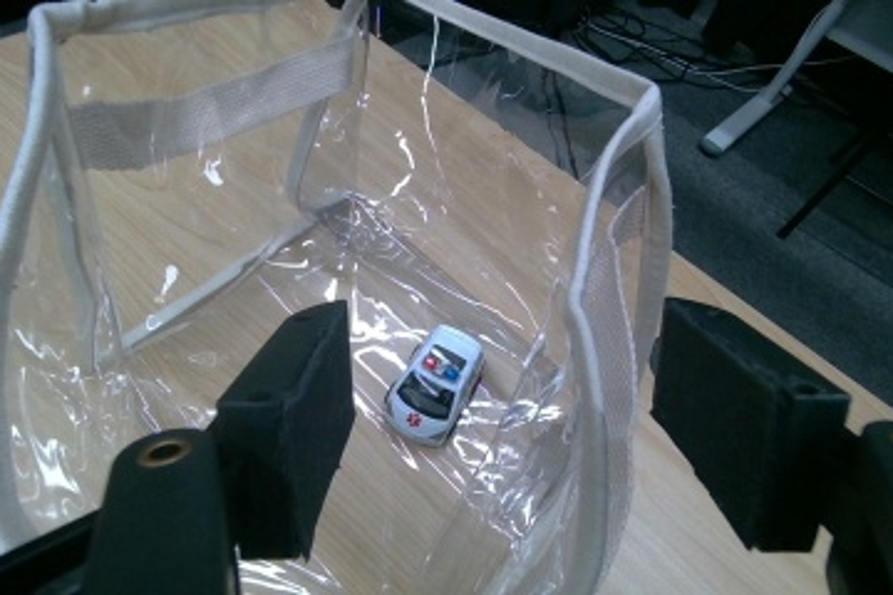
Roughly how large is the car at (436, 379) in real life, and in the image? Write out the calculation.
Physical span: about 6.6 cm
Edge pixels: (407, 438), (461, 329)
Apparent span = sqrt((461 - 407)^2 + (438 - 329)^2) = 122 px
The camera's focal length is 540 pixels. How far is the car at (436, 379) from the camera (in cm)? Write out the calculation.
Depth = focal length * physical span / apparent span = 540 * 6.6 / 122 = 29.2 cm
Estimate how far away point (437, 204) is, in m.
0.397
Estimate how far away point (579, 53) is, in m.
0.204
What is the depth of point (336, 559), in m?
0.267
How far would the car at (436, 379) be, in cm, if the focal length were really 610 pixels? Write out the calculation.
Depth = focal length * physical span / apparent span = 610 * 6.6 / 122 = 33.0 cm
